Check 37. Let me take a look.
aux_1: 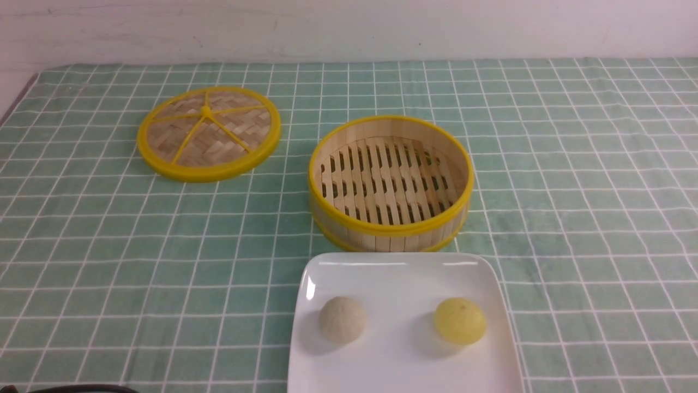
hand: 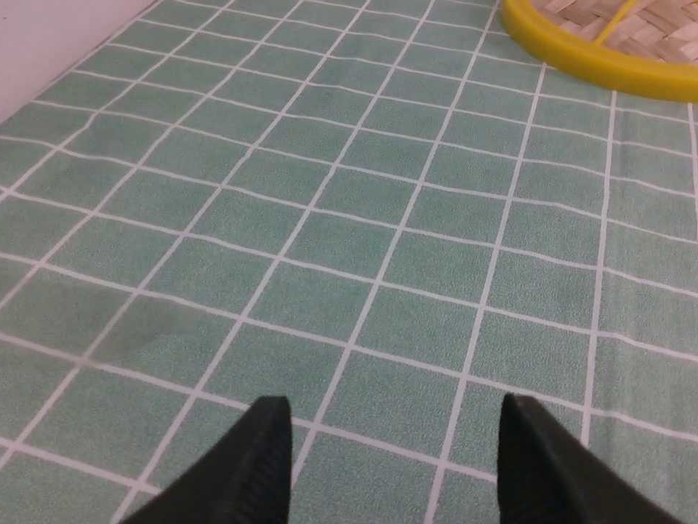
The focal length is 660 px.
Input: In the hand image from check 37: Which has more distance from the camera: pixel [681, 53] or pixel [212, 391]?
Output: pixel [681, 53]
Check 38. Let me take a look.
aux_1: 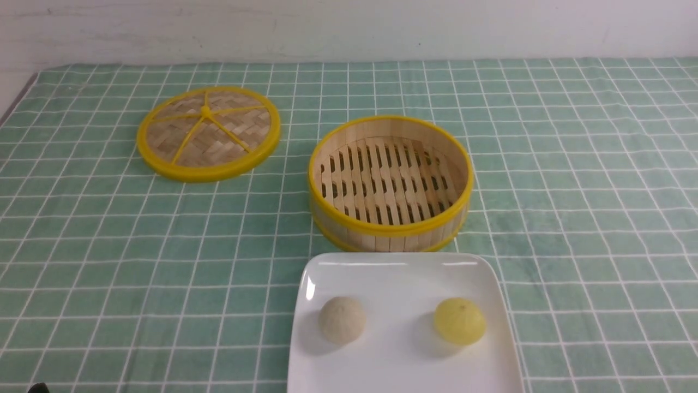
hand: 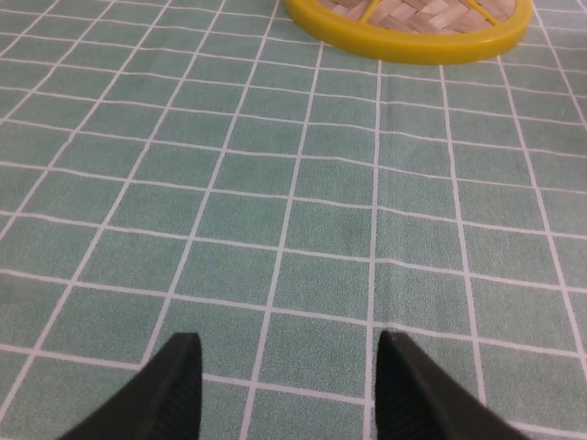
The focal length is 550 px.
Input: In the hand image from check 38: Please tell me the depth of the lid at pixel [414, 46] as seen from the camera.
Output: about 43.2 centimetres
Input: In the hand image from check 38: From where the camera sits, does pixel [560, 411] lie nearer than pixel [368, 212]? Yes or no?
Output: yes
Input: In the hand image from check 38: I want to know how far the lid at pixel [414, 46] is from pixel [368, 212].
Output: about 18.2 centimetres
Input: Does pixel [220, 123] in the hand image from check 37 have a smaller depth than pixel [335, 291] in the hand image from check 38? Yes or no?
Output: no
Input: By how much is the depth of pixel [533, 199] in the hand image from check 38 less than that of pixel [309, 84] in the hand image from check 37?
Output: 9.7 centimetres
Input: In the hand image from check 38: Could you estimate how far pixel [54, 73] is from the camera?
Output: about 40.7 centimetres
